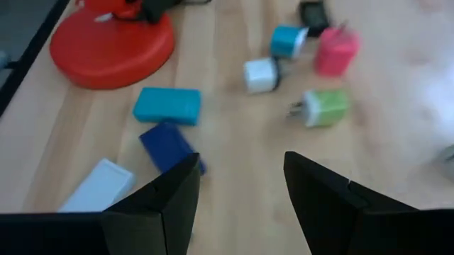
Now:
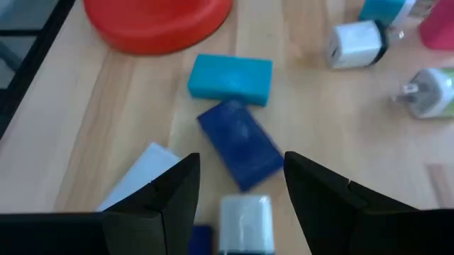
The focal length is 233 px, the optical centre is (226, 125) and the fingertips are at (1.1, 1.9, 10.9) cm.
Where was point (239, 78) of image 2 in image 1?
[174, 105]
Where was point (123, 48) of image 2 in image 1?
[82, 84]
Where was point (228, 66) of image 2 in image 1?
[166, 96]
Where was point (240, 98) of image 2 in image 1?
[175, 120]
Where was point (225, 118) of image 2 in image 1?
[160, 136]
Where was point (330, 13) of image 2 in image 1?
[251, 50]
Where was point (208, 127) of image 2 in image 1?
[148, 144]
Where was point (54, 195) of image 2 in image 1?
[22, 200]
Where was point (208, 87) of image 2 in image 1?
[150, 113]
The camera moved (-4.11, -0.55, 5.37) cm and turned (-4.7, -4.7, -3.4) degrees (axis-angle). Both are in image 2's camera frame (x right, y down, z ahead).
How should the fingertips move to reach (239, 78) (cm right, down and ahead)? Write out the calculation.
Match in image 1: (174, 105)
Lens distortion: small
Corrected for the turn = (174, 105) rotated by (4.7, 4.7, 3.4) degrees = (195, 84)
Parallax in x = 195 - 239 = -44 px
Pixels from centre = 195 - 226 = -31 px
Depth = (focal length * move right - pixels from centre * move ahead) / parallax = (233 * (-4.11) - (-31) * 5.37) / (-44) = (-957.63 - (-166.47)) / (-44) = -791.16 / (-44) = 18.0 cm
Right of the camera = (x - centre x) * depth / focal length = (239 - 226) * 18.0 / 233 = 1.0 cm
Down from the camera = (y - centre y) * depth / focal length = (78 - 125) * 18.0 / 233 = -3.6 cm
Offset = (right, down, depth) - fingertips = (1.0, -3.6, 18.0) - (1.1, 1.9, 10.9) = (-0.1, -5.5, 7.1) cm
Would closing now pinch that exact spot? no
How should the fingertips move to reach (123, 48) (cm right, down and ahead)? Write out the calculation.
Match in image 1: (82, 84)
Lens distortion: small
Corrected for the turn = (82, 84) rotated by (4.7, 4.7, 3.4) degrees = (108, 59)
Parallax in x = 108 - 123 = -15 px
Pixels from centre = 108 - 226 = -118 px
Depth = (focal length * move right - pixels from centre * move ahead) / parallax = (233 * (-4.11) - (-118) * 5.37) / (-15) = (-957.63 - (-633.66)) / (-15) = -323.97 / (-15) = 21.6 cm
Right of the camera ≈ -9.7 cm
Down from the camera ≈ -7.2 cm
Offset = (right, down, depth) - fingertips = (-9.7, -7.2, 21.6) - (1.1, 1.9, 10.9) = (-10.8, -9.1, 10.7) cm
Would closing now pinch that exact spot? no
